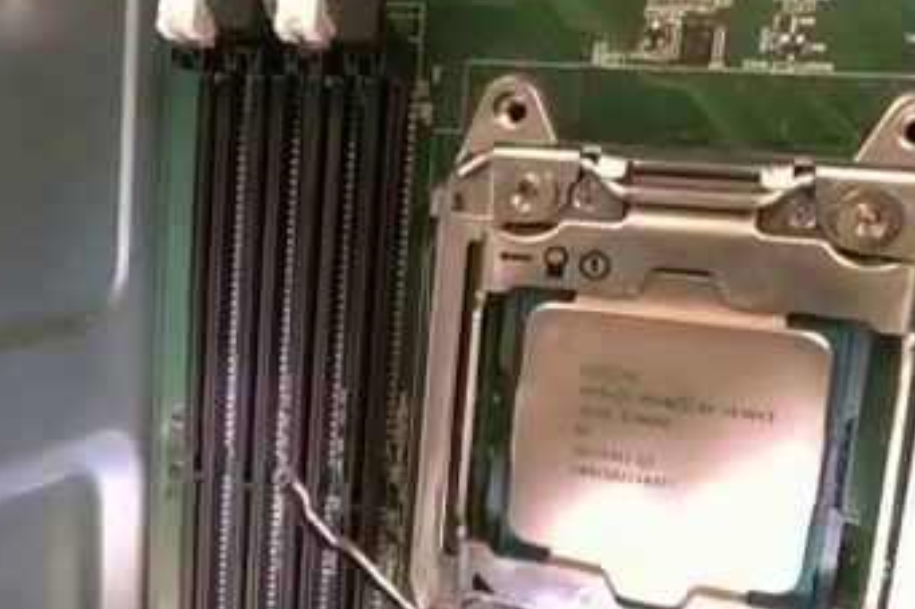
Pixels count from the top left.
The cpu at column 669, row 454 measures 4 centimeters across.
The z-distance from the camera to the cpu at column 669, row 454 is 15 centimeters.
